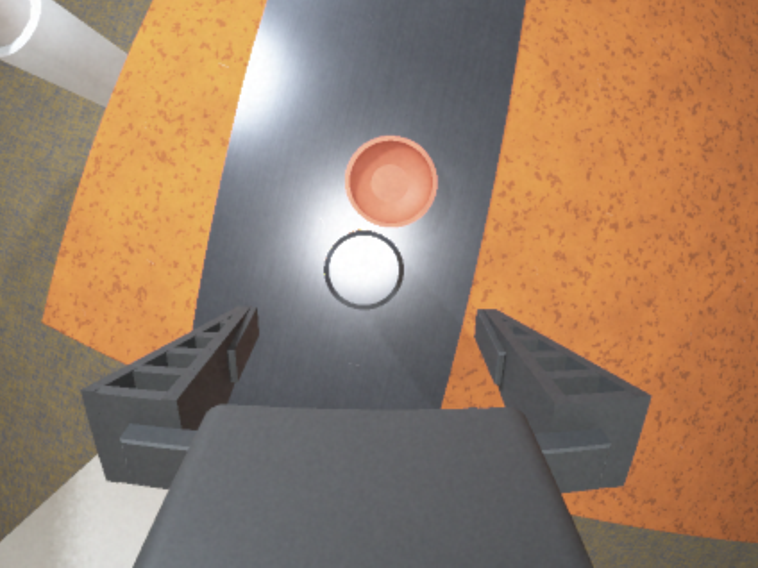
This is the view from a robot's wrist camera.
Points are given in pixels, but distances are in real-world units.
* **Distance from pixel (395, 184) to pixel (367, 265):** 5.8 in
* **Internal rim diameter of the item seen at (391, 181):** 2.9 in
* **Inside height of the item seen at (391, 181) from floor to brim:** 0.7 in
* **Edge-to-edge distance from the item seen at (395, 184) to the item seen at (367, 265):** 0.2 in
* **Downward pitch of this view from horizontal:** 83 degrees
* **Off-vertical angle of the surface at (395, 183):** 90 degrees
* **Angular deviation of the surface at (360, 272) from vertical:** 90 degrees
